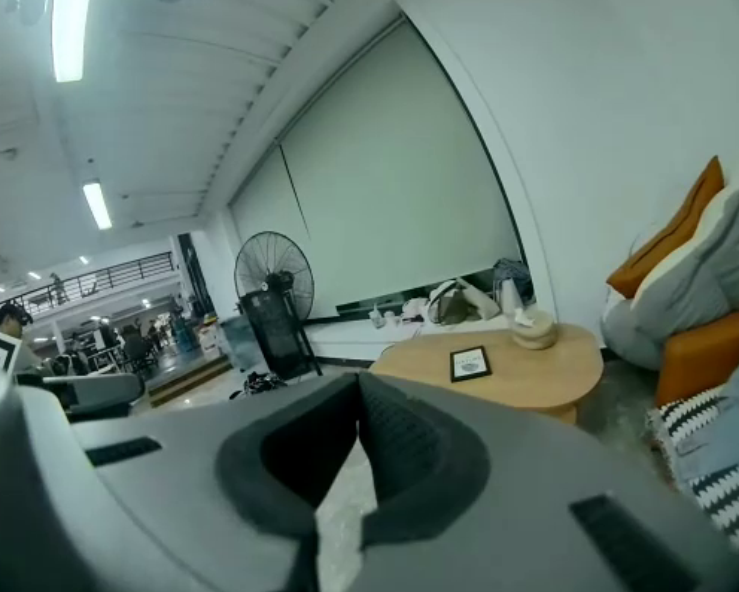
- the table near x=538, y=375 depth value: 63.9 centimeters
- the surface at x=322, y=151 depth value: 175.0 centimeters
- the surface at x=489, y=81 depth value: 77.5 centimeters
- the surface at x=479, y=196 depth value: 126.8 centimeters
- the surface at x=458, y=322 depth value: 142.7 centimeters
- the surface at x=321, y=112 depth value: 160.0 centimeters
